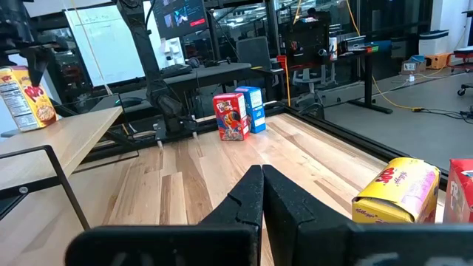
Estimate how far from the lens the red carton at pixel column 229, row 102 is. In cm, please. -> It's about 62.8cm away.
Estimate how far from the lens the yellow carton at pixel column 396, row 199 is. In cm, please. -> It's about 16.6cm away.
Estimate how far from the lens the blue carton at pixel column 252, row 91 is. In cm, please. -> It's about 65.2cm away.
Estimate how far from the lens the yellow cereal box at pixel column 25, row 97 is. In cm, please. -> It's about 47.9cm away.
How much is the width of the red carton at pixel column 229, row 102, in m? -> Around 0.083m across.
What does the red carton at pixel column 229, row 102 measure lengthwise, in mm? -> Estimated 129mm.
